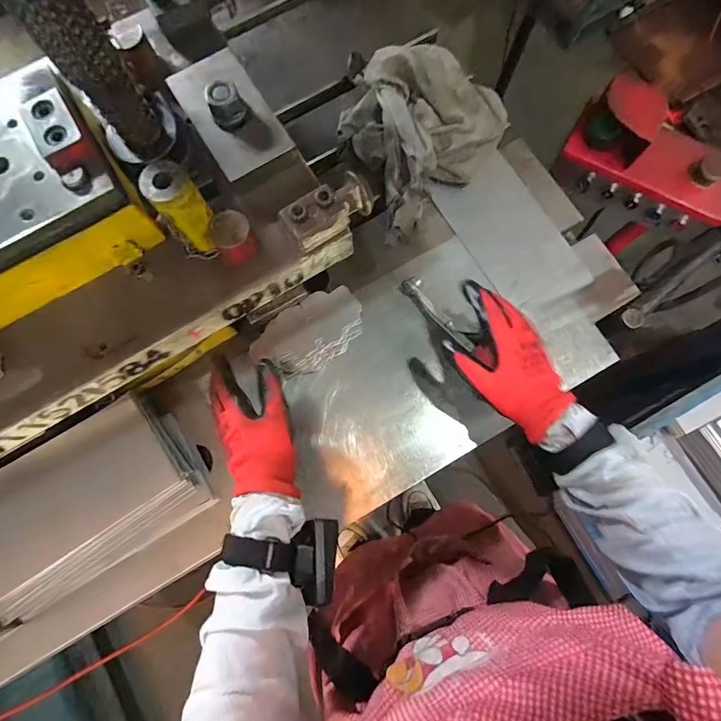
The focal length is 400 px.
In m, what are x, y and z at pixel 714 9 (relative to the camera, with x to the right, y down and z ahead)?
(1.484, -1.473, 1.682)

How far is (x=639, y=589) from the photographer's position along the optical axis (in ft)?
1.16

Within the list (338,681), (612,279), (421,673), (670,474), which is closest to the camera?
(421,673)

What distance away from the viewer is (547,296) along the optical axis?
21.52 inches

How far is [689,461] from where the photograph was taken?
115.2cm

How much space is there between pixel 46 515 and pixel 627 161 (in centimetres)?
116.1

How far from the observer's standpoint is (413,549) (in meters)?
0.52

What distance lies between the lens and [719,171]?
0.85 m

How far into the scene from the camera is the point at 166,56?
0.48m

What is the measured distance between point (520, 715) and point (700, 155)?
1110 millimetres

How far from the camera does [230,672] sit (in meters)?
0.29

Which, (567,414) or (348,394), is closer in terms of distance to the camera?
(567,414)

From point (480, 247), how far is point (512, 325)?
0.642 ft

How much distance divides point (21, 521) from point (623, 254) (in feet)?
4.32

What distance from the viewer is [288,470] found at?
14.73 inches

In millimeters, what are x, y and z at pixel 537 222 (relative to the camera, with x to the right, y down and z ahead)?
(250, -195, 567)

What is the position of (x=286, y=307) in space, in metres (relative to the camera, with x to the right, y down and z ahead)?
(-0.087, -0.063, 0.474)

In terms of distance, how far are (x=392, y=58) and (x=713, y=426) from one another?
3.963 feet

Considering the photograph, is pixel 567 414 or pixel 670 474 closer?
pixel 567 414

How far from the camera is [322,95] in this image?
611 mm

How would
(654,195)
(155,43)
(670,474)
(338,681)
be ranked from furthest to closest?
(670,474)
(654,195)
(155,43)
(338,681)

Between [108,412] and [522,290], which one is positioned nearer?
[108,412]

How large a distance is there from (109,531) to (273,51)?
704mm
